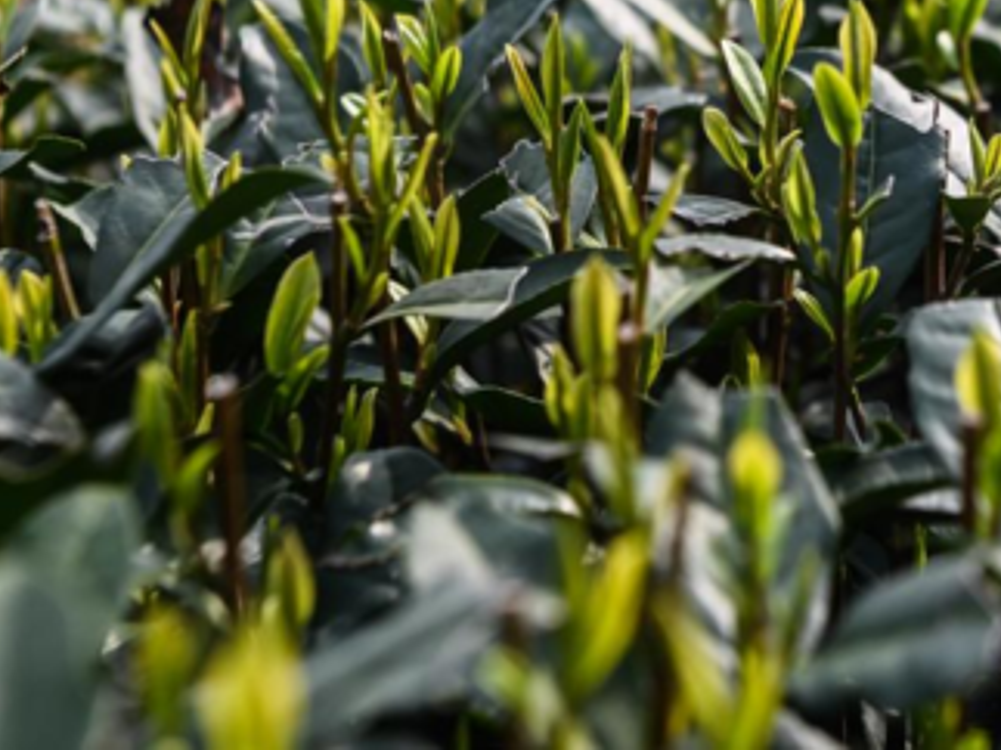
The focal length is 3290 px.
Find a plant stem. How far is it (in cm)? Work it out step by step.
Position in the image: (336, 342)
Edge pixels: (320, 506), (342, 196)
Size in the image = sqrt((342 - 320)^2 + (506 - 196)^2) = 311 px
Actual size: about 7.5 cm
Distance = focal length * actual size / size in the image = 3290 * 7.5 / 311 = 79.3 cm
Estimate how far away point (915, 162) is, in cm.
86.4
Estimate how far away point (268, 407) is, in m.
0.817
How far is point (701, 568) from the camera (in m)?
0.697
